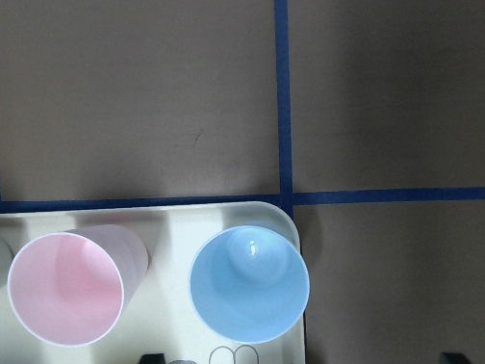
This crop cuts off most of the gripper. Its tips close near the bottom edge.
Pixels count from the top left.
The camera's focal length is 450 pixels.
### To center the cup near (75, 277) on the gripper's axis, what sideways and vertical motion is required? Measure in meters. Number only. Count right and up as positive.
[-0.165, -0.022]

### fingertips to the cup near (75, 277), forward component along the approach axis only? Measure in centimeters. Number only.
18.1

